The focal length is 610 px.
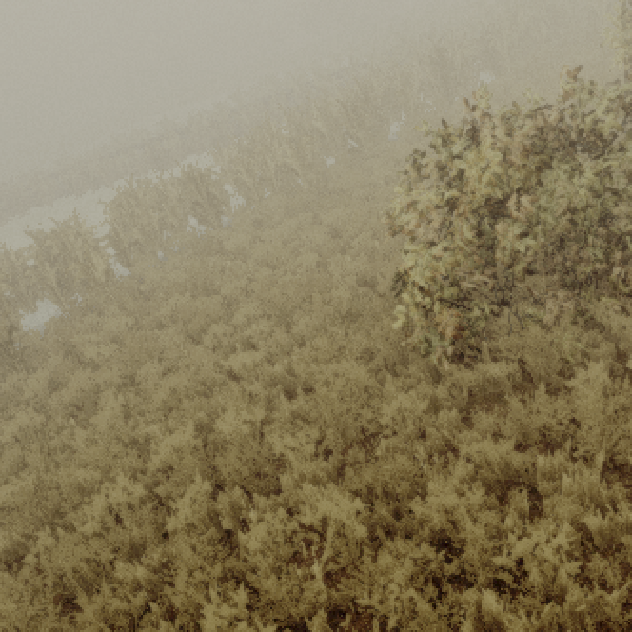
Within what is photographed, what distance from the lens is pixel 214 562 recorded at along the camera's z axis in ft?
18.0

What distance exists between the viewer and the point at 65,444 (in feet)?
28.2

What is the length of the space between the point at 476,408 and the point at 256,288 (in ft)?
14.6

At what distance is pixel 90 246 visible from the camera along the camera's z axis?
14205mm

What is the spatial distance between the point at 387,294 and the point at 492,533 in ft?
13.5

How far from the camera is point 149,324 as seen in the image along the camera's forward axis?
1115 centimetres

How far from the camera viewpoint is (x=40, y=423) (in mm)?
9770

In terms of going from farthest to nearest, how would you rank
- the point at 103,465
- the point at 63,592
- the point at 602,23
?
the point at 602,23 > the point at 103,465 > the point at 63,592

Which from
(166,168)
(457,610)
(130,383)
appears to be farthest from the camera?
(166,168)

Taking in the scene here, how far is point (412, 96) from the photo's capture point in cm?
1766

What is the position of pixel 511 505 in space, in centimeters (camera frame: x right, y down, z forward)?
(152, 146, 488)

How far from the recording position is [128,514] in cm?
638

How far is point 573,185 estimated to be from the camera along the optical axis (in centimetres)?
588

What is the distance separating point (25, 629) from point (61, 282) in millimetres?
10967

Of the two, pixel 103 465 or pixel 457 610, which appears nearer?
pixel 457 610

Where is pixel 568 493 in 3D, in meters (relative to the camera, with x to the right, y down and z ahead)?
(1.93, 1.35, 4.80)

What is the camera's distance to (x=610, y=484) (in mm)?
5068

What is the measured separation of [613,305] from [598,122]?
6.26 ft

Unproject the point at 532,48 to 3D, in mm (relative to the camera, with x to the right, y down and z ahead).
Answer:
(7008, -8743, 19383)

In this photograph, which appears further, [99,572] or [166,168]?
[166,168]

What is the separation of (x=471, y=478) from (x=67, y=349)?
8493 millimetres

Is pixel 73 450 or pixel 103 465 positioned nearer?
pixel 103 465
